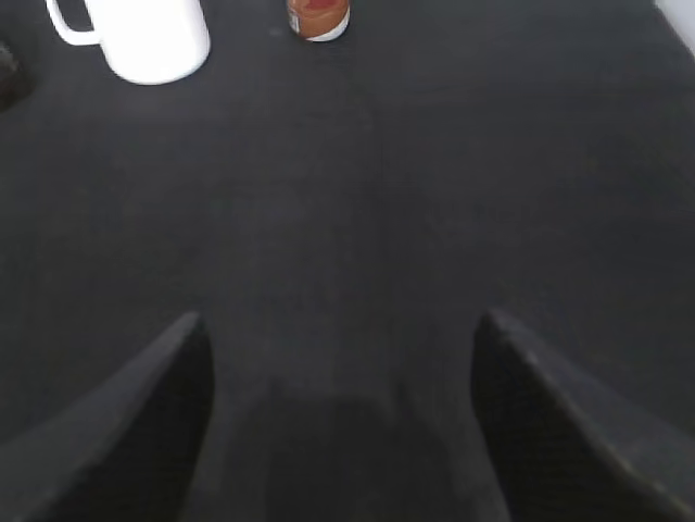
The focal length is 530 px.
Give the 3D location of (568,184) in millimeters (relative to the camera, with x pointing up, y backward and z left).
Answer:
(34, -325, -132)

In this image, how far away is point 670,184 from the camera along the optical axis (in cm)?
32.0

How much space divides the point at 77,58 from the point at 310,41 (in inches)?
7.60

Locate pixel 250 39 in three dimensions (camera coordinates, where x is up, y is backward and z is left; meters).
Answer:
(0.170, -0.453, 0.084)

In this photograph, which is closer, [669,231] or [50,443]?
[50,443]

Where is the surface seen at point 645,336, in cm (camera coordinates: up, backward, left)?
(-4.5, -25.6, -14.1)

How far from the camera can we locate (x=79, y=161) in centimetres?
36.3

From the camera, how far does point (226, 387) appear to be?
25.1 centimetres

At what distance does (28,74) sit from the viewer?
0.43m

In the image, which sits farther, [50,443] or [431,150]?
[431,150]

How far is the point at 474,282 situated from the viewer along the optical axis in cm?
28.2

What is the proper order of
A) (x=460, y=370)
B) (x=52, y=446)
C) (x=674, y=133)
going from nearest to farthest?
(x=52, y=446) < (x=460, y=370) < (x=674, y=133)

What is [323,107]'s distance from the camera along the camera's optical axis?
0.39 m

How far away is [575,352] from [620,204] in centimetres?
10.8

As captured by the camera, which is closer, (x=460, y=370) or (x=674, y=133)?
(x=460, y=370)

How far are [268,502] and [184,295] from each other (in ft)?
0.39

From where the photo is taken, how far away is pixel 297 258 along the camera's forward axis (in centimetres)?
29.9

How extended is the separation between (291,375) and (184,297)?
0.253 ft

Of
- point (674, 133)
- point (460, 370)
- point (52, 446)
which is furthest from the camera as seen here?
point (674, 133)

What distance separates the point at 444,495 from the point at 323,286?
11.7 cm

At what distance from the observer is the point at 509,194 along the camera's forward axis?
32.2 centimetres

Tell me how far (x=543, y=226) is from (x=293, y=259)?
14.3 centimetres

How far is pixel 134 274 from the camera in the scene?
0.30m
